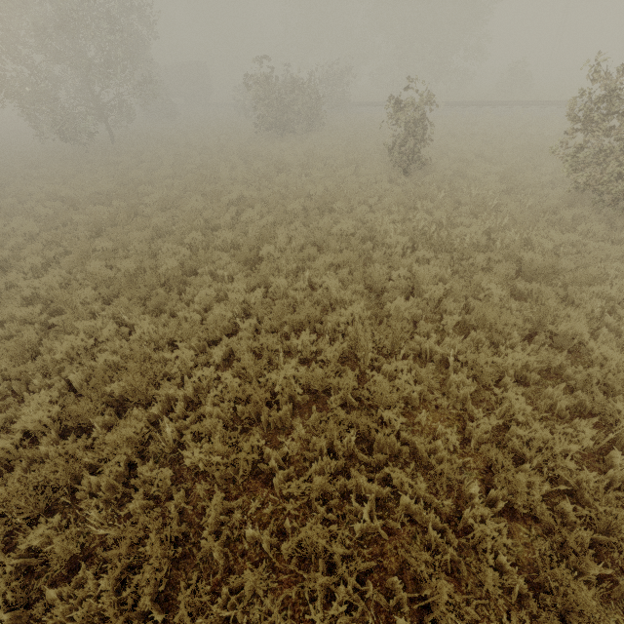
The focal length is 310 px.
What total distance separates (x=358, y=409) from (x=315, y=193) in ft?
33.5

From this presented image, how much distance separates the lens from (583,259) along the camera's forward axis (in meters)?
7.32

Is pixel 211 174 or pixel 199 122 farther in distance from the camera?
pixel 199 122

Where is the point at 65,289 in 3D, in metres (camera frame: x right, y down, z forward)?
(-6.94, -0.65, 8.80)

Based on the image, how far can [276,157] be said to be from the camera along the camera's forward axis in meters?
17.5

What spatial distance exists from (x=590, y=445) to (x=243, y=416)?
4.60 m

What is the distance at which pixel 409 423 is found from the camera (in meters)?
4.82

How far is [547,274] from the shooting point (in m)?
6.88

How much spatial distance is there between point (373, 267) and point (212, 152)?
1745cm

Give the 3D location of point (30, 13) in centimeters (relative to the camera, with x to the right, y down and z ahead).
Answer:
(-1662, -1766, 1844)

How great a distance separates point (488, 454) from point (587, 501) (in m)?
1.07

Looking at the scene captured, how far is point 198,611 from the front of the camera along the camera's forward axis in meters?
3.33

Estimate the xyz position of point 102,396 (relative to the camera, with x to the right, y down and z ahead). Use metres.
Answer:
(-3.67, 1.48, 5.48)

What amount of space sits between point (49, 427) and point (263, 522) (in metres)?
3.87

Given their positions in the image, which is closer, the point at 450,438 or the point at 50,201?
the point at 450,438

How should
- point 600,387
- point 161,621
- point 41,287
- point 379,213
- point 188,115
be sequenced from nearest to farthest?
point 161,621
point 600,387
point 41,287
point 379,213
point 188,115

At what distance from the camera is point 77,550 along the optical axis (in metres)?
3.83

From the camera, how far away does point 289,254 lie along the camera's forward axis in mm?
8578

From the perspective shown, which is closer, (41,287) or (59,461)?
(59,461)

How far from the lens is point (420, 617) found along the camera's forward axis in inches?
125

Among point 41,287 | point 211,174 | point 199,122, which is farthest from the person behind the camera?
point 199,122

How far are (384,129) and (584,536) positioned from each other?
24.8 metres
